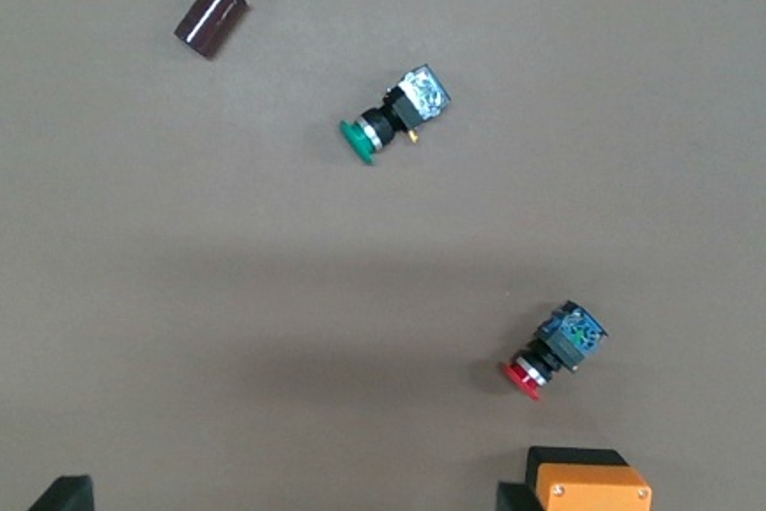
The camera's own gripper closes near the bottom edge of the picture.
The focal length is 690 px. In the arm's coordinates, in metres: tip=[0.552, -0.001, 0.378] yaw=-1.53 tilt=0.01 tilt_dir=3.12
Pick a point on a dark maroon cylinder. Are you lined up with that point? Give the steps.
Dark maroon cylinder: at (218, 9)
Going straight down, the gripper lands at: (328, 260)
Error right in the picture ~ -0.075 m
Error up in the picture ~ 0.187 m
Picture right, in the arm's axes = (cos(yaw), sin(yaw)) = (cos(-1.53), sin(-1.53)) = (0.041, -0.999)
Picture up, in the arm's axes = (-sin(yaw), cos(yaw)) = (0.999, 0.041)
Move = error right * picture right + error up * picture up = -0.075 * (0.041, -0.999) + 0.187 * (0.999, 0.041) = (0.184, 0.083) m
Target = tip + move = (0.552, -0.001) + (0.184, 0.083) = (0.736, 0.082) m
Distance to move = sqrt(0.184**2 + 0.083**2) = 0.202 m
Lined up (within 0.02 m)? 0.202 >= 0.02, so no
